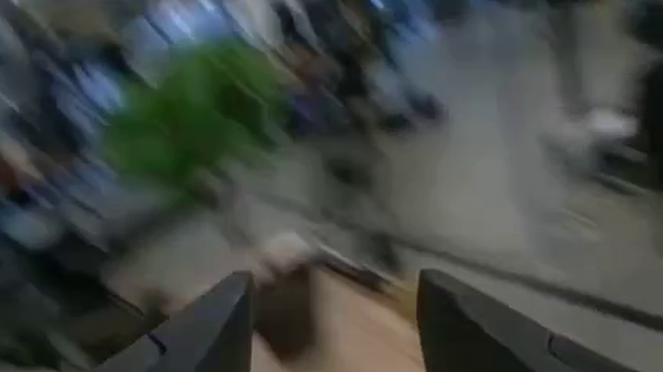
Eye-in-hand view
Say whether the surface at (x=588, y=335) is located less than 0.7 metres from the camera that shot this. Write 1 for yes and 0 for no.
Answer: 0
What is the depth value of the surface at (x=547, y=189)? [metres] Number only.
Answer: 2.56
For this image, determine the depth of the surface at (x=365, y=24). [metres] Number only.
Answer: 3.61
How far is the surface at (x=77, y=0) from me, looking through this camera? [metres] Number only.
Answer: 3.07
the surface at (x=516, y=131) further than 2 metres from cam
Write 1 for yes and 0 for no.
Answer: 1
